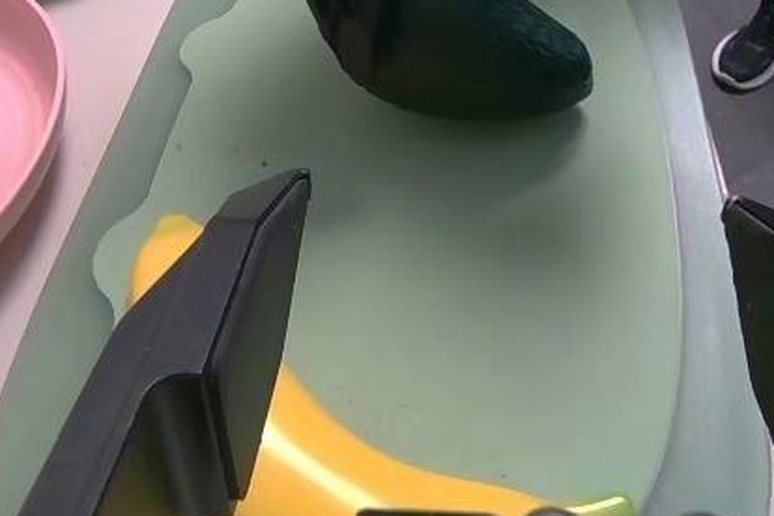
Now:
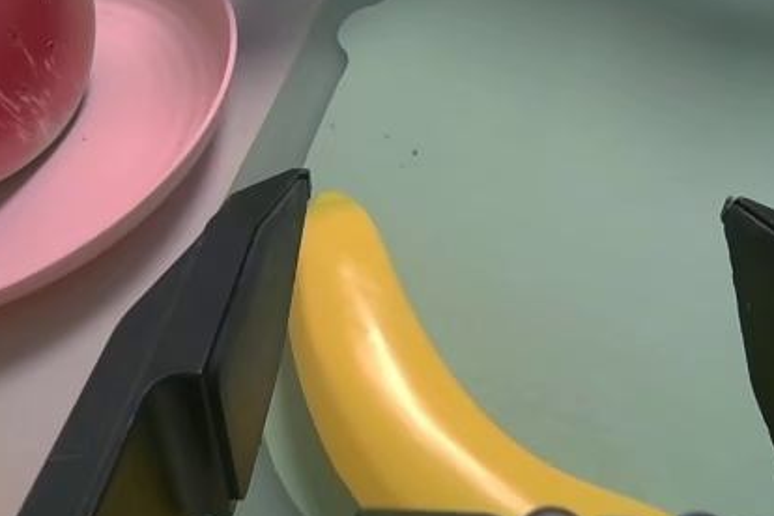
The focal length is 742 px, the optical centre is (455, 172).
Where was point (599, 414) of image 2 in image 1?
[459, 403]
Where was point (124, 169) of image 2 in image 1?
out of view
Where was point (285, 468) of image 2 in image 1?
hidden
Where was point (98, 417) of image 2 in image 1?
on the gripper
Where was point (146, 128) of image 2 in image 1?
out of view
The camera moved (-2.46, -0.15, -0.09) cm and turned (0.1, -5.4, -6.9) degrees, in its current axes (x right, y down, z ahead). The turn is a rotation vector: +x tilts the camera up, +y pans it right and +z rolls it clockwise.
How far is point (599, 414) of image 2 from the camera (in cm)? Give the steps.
In image 1: (459, 403)
Lens distortion: small
Without the rotation = (459, 403) rotated by (-0.1, 5.4, 6.9) degrees = (501, 408)
Disparity in x = 501 - 599 = -98 px
Pixels from centre = 501 - 455 = 46 px
Depth = (focal length * move right - pixels from centre * move ahead) / disparity = (742 * (-2.46) - 46 * (-0.09)) / (-98) = (-1825.32 - (-4.14)) / (-98) = -1821.18 / (-98) = 18.6 cm
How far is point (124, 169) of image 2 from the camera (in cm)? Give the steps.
In image 1: out of view, so can't triangulate
Depth ~ 23.9 cm
